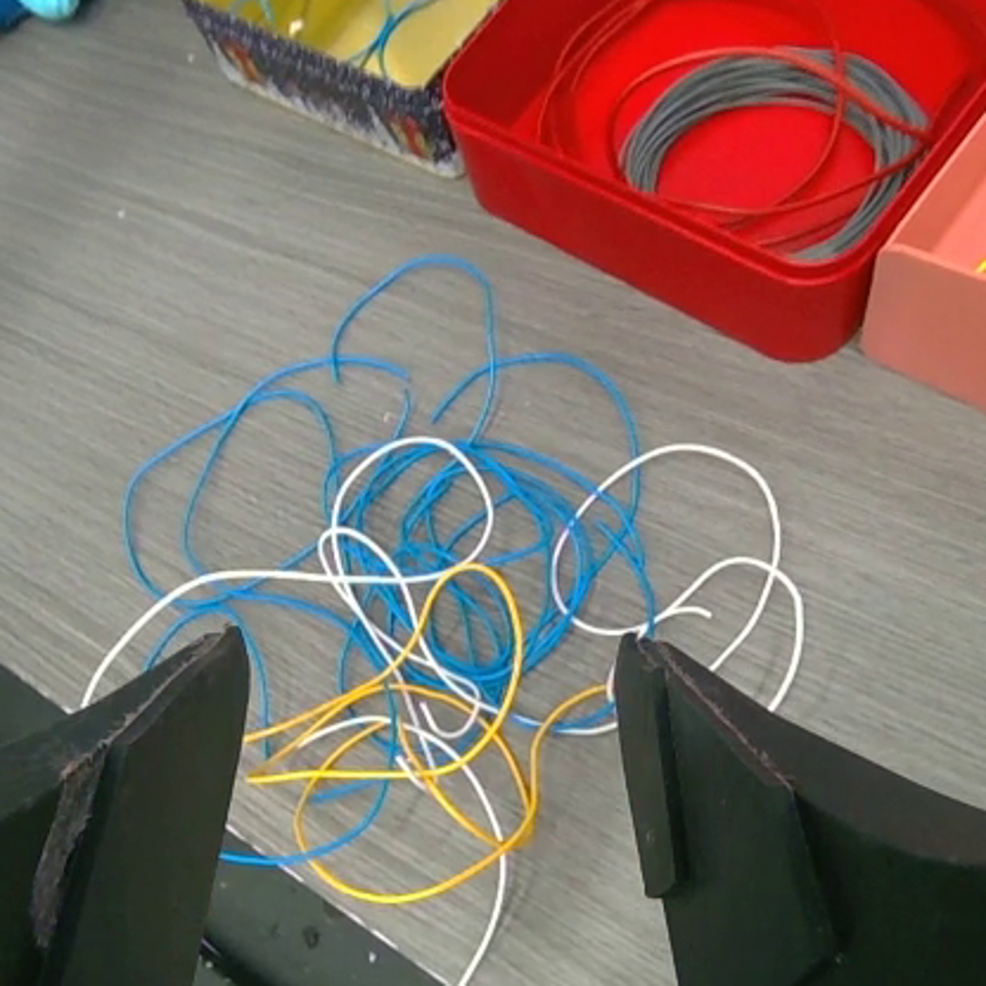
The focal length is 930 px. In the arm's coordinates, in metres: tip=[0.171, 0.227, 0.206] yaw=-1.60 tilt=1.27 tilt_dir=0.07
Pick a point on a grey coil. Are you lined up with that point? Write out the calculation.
Grey coil: at (747, 79)
Going straight down, the gripper lands at: (602, 803)
Error right in the image ≈ 0.079 m
Error up in the image ≈ 0.292 m
Image right, in the arm's axes = (cos(yaw), sin(yaw)) = (cos(-1.60), sin(-1.60)) = (-0.029, -1.000)
Image up, in the arm's axes = (-sin(yaw), cos(yaw)) = (1.000, -0.029)
Move = error right · image right + error up · image up = 0.079 · (-0.029, -1.000) + 0.292 · (1.000, -0.029) = (0.290, -0.087) m
New position = tip + move = (0.171, 0.227) + (0.290, -0.087) = (0.461, 0.140) m
Distance to move = √(0.290² + (-0.087)²) = 0.303 m
Lined up (within 0.02 m)? 0.303 ≥ 0.02, so no
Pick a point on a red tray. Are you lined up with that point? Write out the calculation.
Red tray: at (927, 31)
Going straight down, the gripper lands at: (602, 803)
Error right in the image ≈ 0.152 m
Error up in the image ≈ 0.306 m
Image right, in the arm's axes = (cos(yaw), sin(yaw)) = (cos(-1.60), sin(-1.60)) = (-0.029, -1.000)
Image up, in the arm's axes = (-sin(yaw), cos(yaw)) = (1.000, -0.029)
Move = error right · image right + error up · image up = 0.152 · (-0.029, -1.000) + 0.306 · (1.000, -0.029) = (0.302, -0.161) m
New position = tip + move = (0.171, 0.227) + (0.302, -0.161) = (0.473, 0.066) m
Distance to move = √(0.302² + (-0.161)²) = 0.342 m
Lined up (within 0.02 m)? 0.342 ≥ 0.02, so no
